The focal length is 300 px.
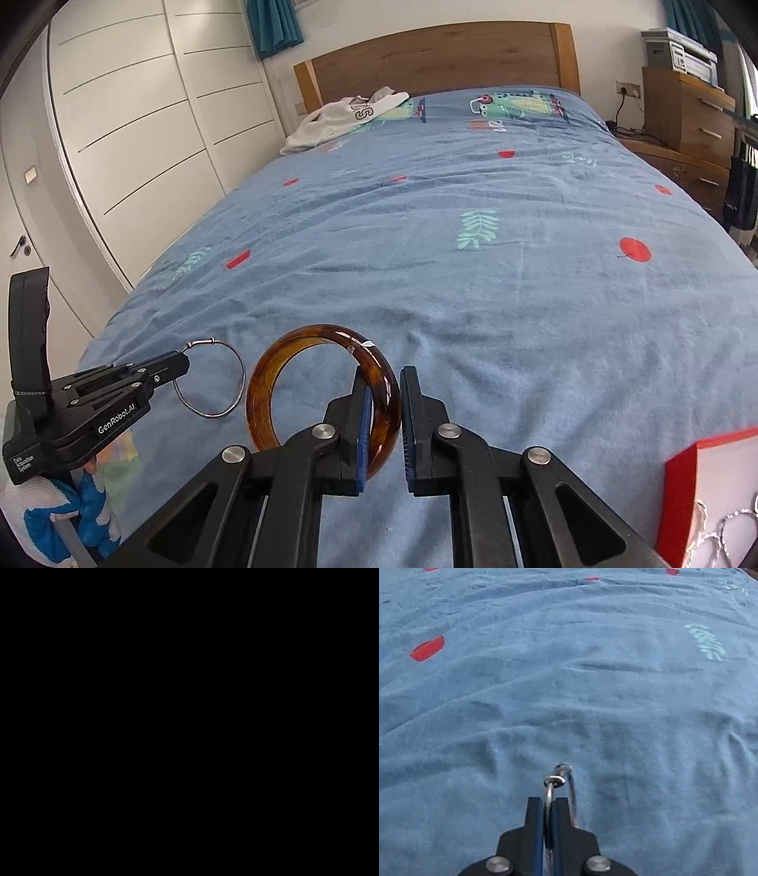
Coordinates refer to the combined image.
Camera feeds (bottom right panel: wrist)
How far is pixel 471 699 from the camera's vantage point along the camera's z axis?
24.0cm

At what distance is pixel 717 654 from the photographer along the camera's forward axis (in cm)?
34.2

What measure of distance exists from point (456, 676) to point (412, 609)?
21.6 cm

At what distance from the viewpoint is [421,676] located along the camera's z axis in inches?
10.38

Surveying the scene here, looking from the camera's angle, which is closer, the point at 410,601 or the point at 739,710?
the point at 739,710

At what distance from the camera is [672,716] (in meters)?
0.25

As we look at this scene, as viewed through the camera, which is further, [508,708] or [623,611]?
[623,611]

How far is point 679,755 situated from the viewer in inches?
8.60

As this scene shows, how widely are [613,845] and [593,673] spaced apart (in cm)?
16.4

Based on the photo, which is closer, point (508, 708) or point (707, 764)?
point (707, 764)

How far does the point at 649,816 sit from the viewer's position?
0.608 ft

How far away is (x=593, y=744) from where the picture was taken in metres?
0.22

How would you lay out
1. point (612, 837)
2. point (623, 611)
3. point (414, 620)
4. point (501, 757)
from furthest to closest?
1. point (623, 611)
2. point (414, 620)
3. point (501, 757)
4. point (612, 837)

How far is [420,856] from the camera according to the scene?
0.15m

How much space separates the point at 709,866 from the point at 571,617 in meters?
0.32

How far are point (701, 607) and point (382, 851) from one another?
1.757ft

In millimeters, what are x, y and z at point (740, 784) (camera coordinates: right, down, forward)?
(136, 48, 204)

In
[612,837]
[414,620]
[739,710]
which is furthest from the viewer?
[414,620]

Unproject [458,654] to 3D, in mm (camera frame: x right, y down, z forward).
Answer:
(-114, -71, 292)

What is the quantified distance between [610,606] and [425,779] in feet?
1.12

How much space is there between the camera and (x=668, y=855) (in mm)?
166

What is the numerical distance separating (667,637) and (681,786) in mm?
220

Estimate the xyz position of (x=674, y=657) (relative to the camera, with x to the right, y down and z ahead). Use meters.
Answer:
(0.121, -0.073, 0.319)
